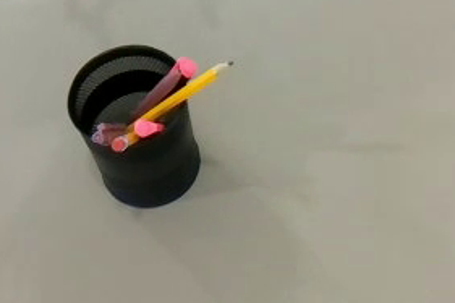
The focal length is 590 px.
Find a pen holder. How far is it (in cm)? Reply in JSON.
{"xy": [154, 172], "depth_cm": 41.6}
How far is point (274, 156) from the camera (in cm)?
46.6
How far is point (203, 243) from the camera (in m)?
0.446
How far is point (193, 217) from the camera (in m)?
0.455
